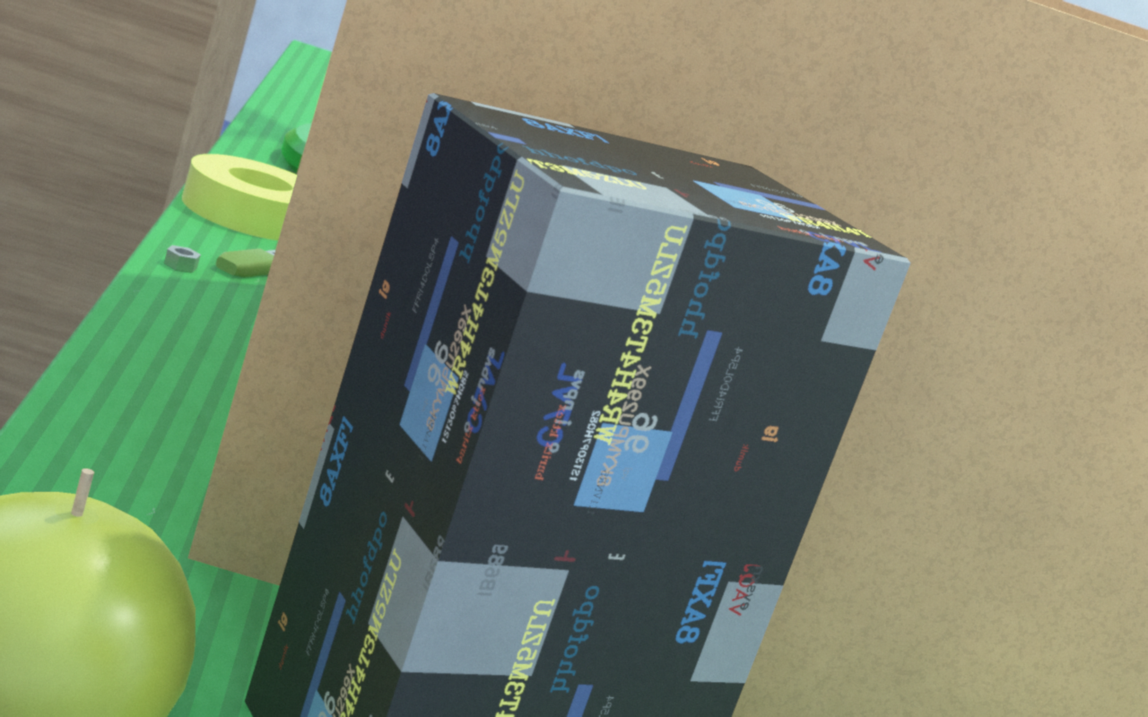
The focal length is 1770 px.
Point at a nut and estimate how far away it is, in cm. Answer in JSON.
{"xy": [182, 259], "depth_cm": 74.6}
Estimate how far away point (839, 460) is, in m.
0.494
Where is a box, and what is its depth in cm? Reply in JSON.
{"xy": [571, 431], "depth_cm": 36.7}
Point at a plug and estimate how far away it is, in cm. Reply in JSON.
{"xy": [246, 263], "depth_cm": 76.4}
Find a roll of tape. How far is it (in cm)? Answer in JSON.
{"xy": [239, 194], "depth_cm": 82.6}
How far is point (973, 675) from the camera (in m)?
0.513
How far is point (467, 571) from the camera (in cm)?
37.0
